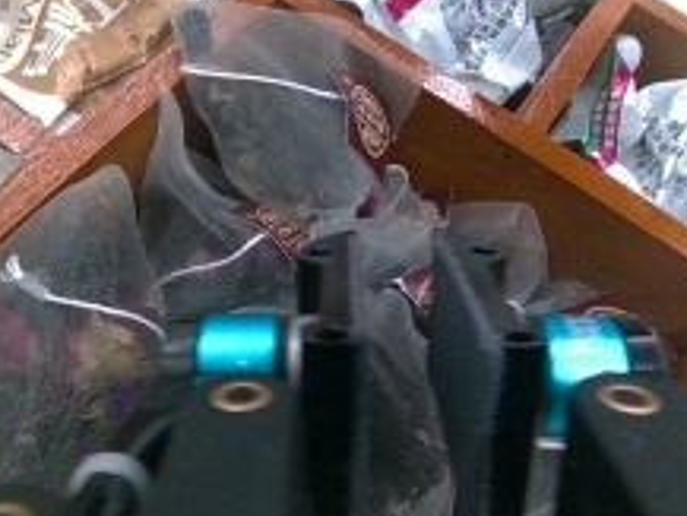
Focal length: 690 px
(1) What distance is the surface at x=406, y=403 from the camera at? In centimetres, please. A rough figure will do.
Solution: 10 cm
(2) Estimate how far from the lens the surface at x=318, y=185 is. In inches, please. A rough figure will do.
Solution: 5 in
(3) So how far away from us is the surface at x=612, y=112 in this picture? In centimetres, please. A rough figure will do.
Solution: 16 cm
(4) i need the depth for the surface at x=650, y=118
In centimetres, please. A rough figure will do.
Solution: 16 cm
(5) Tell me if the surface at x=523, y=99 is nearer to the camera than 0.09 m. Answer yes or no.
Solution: No
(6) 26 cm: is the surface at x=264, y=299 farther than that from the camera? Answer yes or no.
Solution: No
